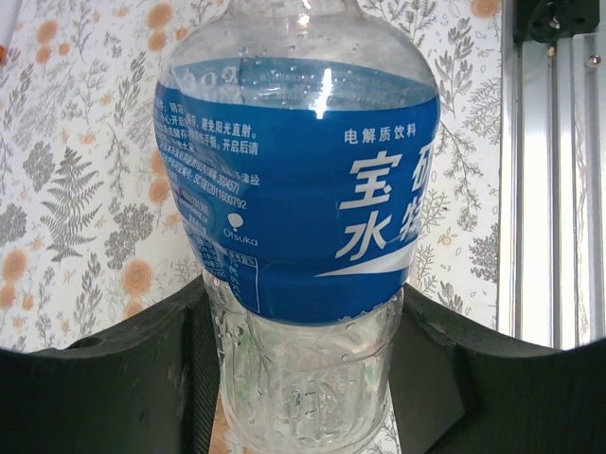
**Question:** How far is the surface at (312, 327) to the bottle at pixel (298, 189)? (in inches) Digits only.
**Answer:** 1.5

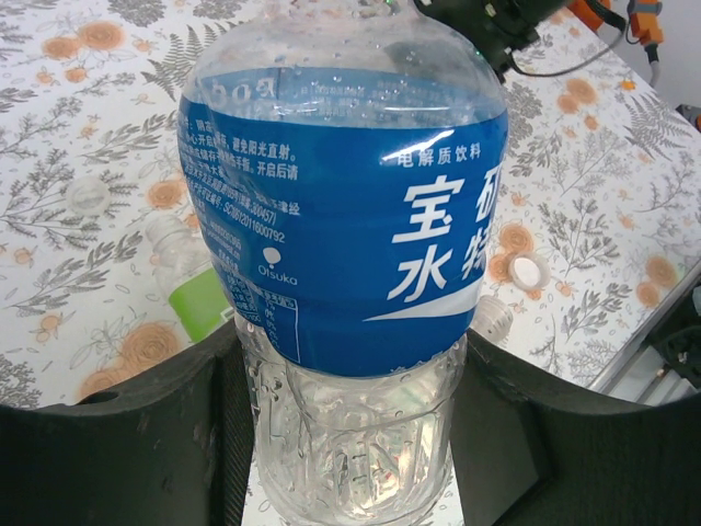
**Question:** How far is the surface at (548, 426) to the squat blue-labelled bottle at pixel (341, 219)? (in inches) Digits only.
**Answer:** 1.6

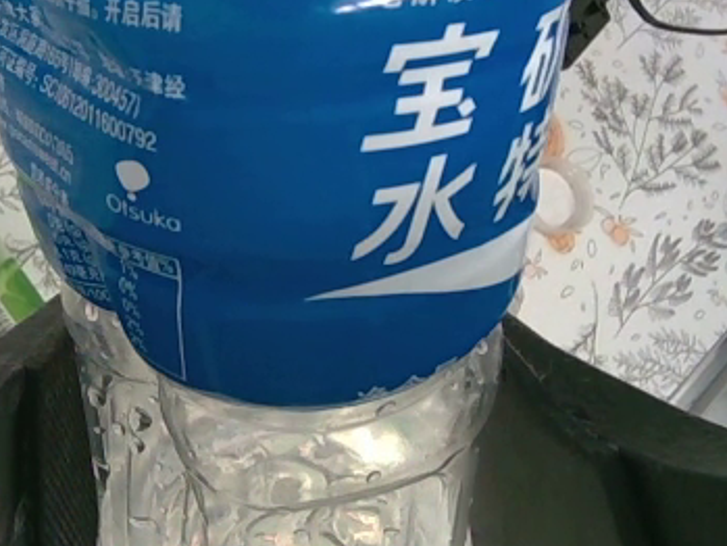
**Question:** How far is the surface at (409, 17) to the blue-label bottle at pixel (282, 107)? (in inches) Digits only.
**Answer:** 0.5

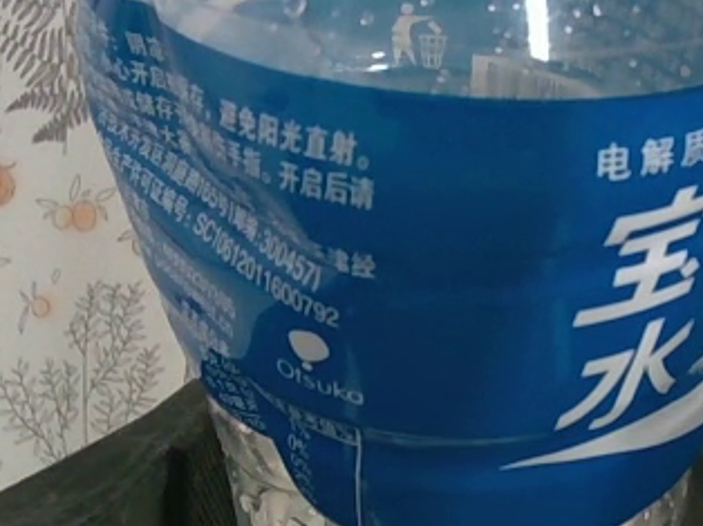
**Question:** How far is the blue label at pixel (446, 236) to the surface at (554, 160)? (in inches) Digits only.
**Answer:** 0.3

